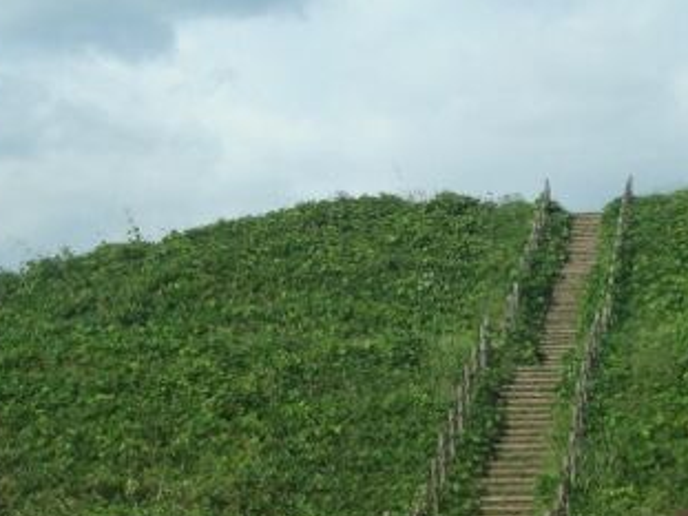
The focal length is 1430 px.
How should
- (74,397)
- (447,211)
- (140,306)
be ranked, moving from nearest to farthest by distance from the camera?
(74,397) < (140,306) < (447,211)

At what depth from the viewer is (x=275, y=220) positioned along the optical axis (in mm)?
27583

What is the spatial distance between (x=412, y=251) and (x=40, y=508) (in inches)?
427

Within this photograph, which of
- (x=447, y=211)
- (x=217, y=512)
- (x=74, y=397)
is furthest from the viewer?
(x=447, y=211)

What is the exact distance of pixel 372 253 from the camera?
25111mm

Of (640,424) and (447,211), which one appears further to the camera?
(447,211)

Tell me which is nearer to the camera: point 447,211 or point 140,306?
point 140,306

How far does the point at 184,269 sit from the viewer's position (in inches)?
975

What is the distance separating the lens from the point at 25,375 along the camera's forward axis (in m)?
19.8

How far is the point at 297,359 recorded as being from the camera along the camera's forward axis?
19.6m

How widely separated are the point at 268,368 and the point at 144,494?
3382 mm

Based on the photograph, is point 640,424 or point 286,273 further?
point 286,273

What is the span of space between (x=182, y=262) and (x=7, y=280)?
3135 millimetres

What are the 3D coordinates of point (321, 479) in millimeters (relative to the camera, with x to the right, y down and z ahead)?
(-254, 2544, 16455)

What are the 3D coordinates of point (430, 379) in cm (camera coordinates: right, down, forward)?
(117, 165, 1932)

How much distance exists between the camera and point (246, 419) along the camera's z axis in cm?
1790

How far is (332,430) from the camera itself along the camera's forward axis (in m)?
17.6

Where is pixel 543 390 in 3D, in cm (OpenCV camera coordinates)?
(277, 185, 1975)

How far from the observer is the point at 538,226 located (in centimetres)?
2644

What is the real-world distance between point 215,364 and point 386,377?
235cm

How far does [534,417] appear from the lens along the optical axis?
62.3 ft

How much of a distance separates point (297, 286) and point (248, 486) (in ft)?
25.6

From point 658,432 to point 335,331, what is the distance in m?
6.01
